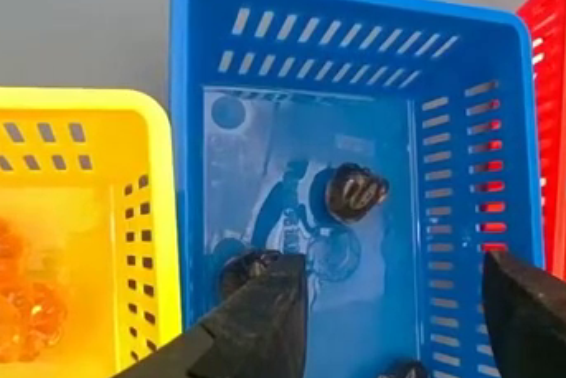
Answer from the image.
With respect to the picture, does the yellow basket at (43, 159) head down or up to reach the blue basket at (330, 73)?
Up
To end up at the yellow basket at (43, 159), should the blue basket at (330, 73) be nudged left or right?
Left
Does forward motion of 3 cm put the gripper's fingertips on the far side of the point level with the yellow basket at (43, 159)? Write 1 for yes and 0 for no.
0
Picture the gripper moving 5 cm forward the way it points: would its fingertips end up past the blue basket at (330, 73)? Write 1 for yes and 0 for no.
0
